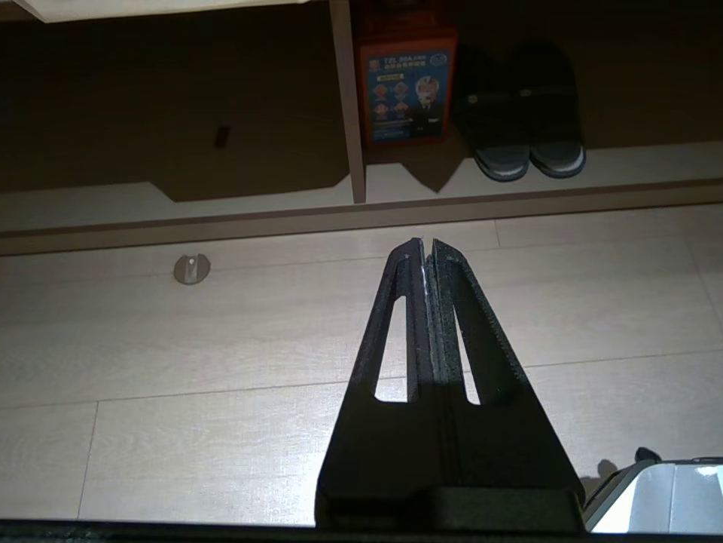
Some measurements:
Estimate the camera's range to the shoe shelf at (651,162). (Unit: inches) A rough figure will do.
~30 in

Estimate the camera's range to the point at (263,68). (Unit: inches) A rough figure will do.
~35 in

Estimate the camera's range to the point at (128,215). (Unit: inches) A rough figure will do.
~30 in

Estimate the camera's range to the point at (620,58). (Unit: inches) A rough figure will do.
~33 in

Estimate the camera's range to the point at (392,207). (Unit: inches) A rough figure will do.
~30 in

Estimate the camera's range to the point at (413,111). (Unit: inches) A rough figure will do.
~29 in

